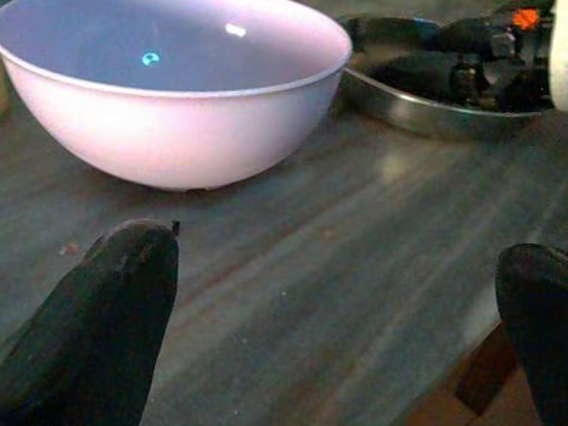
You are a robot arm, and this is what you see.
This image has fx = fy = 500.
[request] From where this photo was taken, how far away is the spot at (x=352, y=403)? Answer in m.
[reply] Approx. 0.15 metres
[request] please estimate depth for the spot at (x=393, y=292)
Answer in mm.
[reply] Approx. 186 millimetres
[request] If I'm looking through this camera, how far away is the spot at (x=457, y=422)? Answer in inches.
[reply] Approx. 35 inches
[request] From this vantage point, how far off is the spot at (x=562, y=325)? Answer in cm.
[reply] Approx. 8 centimetres
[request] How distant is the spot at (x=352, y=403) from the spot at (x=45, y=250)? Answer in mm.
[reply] Approx. 126 millimetres
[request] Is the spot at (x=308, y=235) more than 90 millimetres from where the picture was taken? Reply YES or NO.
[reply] YES
